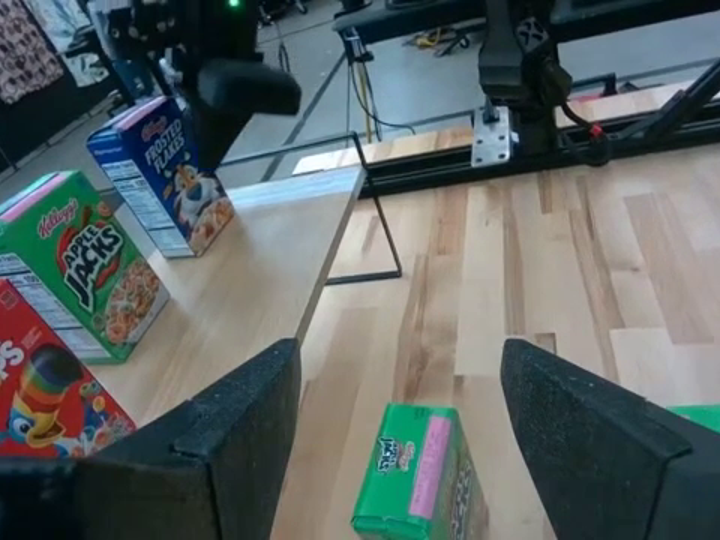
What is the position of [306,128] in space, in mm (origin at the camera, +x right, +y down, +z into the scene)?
(-369, -979, 3368)

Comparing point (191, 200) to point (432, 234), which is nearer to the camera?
point (191, 200)

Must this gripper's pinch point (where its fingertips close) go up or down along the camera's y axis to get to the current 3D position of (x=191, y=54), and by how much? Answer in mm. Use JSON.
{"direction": "up", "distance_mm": 172}

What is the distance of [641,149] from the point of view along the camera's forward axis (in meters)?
0.583

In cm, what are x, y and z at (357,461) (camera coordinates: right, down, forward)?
(-0.2, 15.6, 39.3)

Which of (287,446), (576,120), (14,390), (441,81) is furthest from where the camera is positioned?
(441,81)

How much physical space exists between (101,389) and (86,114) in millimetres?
6331

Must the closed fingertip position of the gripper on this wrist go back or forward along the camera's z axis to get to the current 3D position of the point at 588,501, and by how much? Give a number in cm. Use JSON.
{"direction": "back", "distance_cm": 3.6}

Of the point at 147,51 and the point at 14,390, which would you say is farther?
the point at 147,51

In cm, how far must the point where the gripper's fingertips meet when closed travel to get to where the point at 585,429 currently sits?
4.4

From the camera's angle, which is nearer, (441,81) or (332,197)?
(332,197)

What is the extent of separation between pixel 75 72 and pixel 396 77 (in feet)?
13.170

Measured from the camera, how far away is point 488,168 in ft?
2.113

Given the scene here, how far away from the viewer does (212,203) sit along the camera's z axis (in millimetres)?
449

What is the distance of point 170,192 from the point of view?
405 millimetres

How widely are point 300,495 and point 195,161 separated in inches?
11.70

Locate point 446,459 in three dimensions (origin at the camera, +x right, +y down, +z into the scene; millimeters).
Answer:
(44, 98, 248)

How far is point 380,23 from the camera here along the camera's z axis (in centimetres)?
98.2

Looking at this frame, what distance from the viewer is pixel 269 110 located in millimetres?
323

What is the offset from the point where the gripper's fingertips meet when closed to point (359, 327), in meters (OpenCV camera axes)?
(-0.011, 0.041, 0.403)

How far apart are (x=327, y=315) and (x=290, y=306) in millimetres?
209

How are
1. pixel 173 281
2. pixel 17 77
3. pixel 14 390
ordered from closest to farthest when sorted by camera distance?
1. pixel 14 390
2. pixel 173 281
3. pixel 17 77

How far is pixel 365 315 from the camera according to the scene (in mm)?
524

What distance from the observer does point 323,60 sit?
4377 millimetres

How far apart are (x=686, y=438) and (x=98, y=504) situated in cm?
6.8

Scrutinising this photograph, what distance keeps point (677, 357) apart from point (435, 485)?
257 millimetres

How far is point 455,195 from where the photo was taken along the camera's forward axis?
64.7 centimetres
